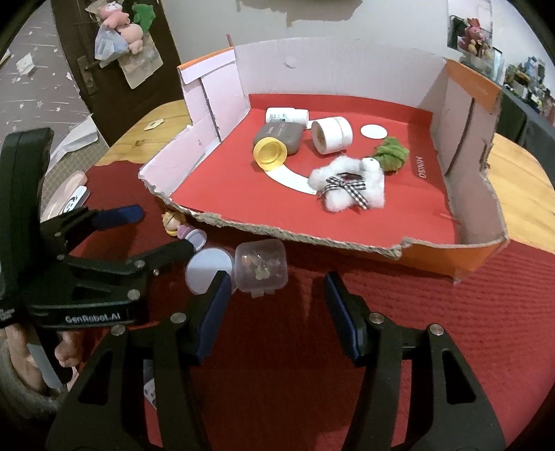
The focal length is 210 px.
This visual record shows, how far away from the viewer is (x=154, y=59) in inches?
37.72

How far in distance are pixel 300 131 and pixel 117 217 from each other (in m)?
0.204

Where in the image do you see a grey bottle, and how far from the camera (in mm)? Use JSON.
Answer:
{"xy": [290, 136], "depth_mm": 201}

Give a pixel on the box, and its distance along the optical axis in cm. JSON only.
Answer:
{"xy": [278, 233], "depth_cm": 10.2}

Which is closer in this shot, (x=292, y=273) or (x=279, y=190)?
(x=292, y=273)

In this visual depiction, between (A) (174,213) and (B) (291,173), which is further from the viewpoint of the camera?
(B) (291,173)

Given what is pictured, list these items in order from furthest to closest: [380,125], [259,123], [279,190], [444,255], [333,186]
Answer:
[259,123] → [380,125] → [279,190] → [333,186] → [444,255]

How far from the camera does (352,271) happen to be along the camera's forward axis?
0.438ft

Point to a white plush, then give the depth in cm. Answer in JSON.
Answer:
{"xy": [350, 187], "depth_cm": 14.9}

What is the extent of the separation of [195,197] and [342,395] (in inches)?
7.70

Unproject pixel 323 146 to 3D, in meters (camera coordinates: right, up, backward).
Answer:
(0.046, 0.072, -0.196)

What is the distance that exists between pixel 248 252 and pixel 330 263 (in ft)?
0.182

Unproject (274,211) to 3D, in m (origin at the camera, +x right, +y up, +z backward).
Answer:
(-0.001, 0.007, -0.167)

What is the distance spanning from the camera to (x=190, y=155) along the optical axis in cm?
21.7

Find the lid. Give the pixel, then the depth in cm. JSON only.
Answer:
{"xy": [208, 271], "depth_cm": 13.9}

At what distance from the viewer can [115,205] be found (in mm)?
228

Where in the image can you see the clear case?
(260, 267)

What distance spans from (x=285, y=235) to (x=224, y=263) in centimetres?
6.1

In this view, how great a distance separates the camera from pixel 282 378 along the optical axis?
10.1cm

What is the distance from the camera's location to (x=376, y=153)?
0.558 ft

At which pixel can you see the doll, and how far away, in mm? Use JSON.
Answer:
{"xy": [173, 222], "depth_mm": 163}

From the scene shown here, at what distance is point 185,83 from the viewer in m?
0.172

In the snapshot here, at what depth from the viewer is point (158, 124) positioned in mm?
374
